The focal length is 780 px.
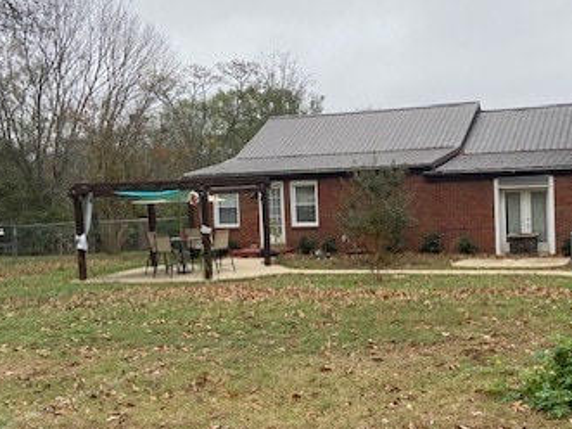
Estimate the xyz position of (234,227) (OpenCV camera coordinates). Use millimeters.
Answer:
(-1731, 456, 26947)

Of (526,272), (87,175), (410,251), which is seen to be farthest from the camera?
(87,175)

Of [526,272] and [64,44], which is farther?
[64,44]

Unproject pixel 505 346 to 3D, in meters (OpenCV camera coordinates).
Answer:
(2.47, 1.49, 8.55)

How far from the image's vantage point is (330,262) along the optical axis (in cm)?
2205

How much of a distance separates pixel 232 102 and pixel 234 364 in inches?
1498

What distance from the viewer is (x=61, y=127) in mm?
35925

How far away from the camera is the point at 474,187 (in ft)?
75.4

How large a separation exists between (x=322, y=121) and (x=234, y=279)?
12482mm

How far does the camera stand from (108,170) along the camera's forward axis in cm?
3191

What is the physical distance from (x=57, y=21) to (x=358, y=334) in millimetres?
29573

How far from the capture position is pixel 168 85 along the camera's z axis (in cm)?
3733

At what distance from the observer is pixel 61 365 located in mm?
9148

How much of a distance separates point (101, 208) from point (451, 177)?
14.3m

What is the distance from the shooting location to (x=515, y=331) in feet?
31.2

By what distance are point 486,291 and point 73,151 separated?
26715mm

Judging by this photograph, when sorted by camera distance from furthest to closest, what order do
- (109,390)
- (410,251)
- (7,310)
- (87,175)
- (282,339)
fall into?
1. (87,175)
2. (410,251)
3. (7,310)
4. (282,339)
5. (109,390)

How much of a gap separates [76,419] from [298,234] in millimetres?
18879

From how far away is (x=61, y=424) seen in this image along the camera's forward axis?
671cm

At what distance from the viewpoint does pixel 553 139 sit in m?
23.6

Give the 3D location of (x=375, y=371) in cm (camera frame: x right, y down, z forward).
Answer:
(92, 159, 786)

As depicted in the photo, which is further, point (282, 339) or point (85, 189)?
point (85, 189)

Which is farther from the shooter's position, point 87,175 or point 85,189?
point 87,175
